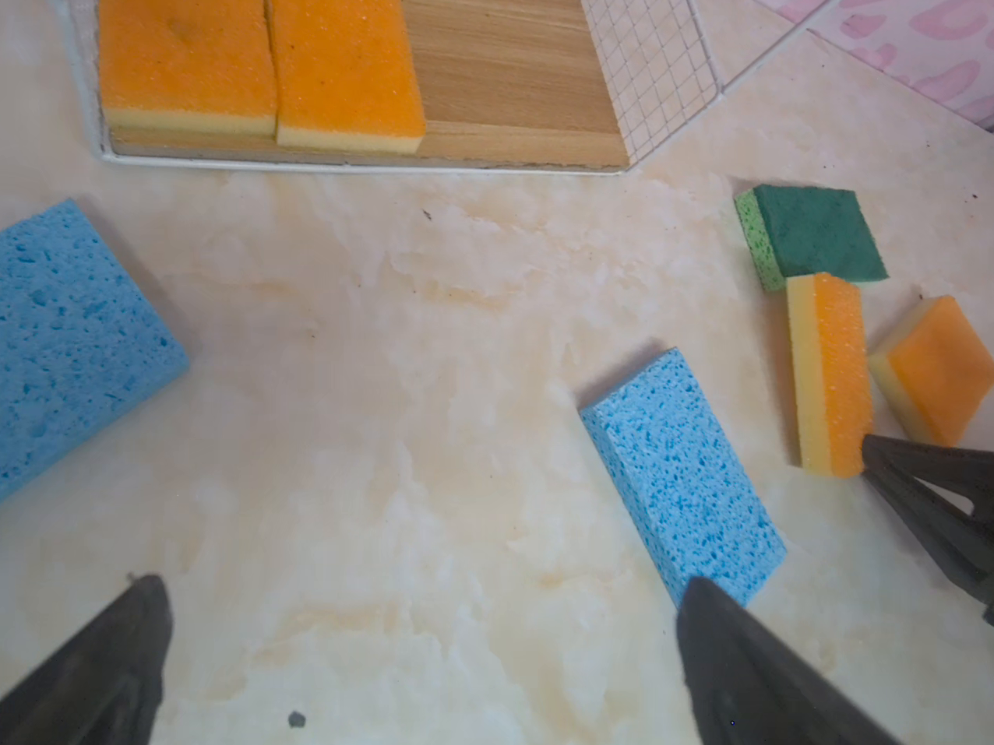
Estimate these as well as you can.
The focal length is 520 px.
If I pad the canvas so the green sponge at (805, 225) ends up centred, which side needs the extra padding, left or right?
Right
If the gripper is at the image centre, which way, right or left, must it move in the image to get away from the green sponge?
Left
